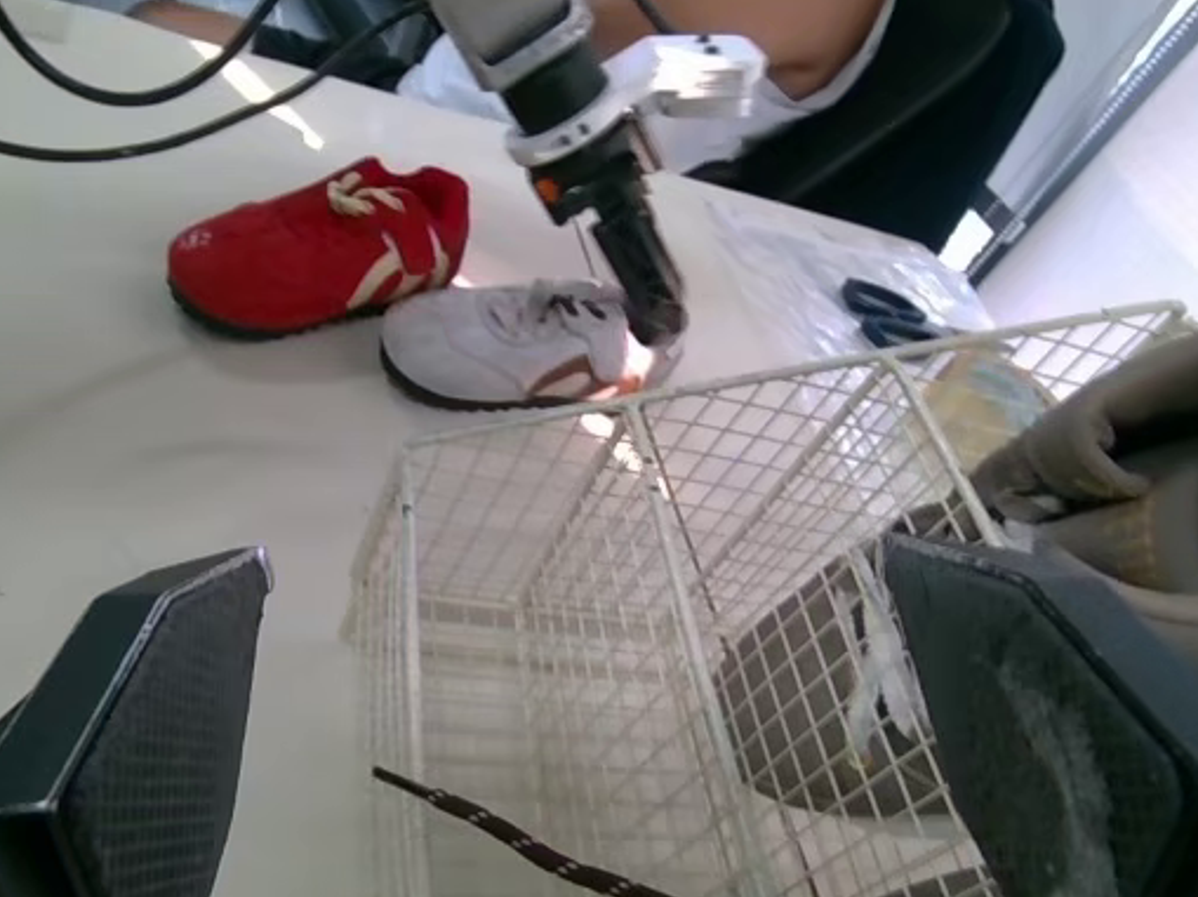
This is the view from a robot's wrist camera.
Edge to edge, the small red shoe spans three inches.
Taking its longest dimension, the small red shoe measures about six inches.
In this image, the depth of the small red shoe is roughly eighteen inches.
